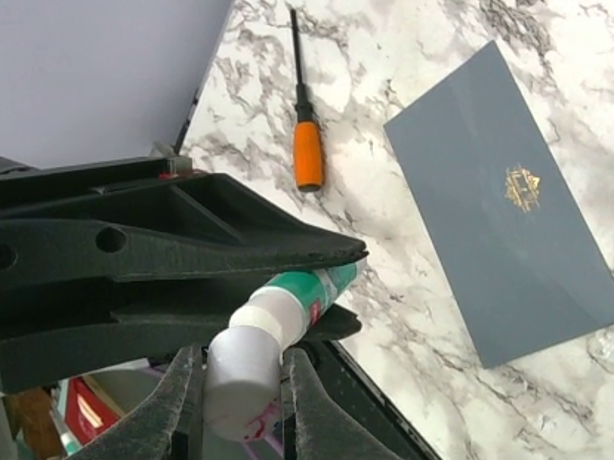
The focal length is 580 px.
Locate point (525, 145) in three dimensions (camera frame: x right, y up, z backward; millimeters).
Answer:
(156, 59, -429)

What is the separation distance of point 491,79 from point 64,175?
343mm

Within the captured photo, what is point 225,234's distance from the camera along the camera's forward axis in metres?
0.201

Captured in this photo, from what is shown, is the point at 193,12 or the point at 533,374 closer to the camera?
the point at 533,374

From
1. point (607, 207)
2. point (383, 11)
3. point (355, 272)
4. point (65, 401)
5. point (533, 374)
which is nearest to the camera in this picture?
point (355, 272)

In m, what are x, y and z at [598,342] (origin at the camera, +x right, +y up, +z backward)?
(0.194, -0.075, -0.388)

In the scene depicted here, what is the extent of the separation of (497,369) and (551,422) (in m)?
0.052

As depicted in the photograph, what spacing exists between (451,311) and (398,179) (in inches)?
4.75

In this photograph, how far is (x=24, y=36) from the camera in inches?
23.62

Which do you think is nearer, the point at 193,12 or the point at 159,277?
the point at 159,277

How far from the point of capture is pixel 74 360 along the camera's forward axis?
18.8 cm

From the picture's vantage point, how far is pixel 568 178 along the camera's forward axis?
16.00 inches

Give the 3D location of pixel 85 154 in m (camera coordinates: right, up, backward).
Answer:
(-0.277, 0.094, -0.720)

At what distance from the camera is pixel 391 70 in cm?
51.4

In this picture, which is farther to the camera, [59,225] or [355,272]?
[355,272]

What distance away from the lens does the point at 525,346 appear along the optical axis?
1.382 feet

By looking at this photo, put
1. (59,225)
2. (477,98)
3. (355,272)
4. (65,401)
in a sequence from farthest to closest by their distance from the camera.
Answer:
(65,401), (477,98), (355,272), (59,225)

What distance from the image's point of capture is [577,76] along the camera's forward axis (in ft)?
1.333

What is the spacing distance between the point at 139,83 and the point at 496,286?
0.489m

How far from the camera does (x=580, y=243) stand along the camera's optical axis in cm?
39.9

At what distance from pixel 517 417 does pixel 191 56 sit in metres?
0.553

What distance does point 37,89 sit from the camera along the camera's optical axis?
0.638 metres

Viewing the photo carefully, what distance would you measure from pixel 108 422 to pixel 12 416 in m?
2.007
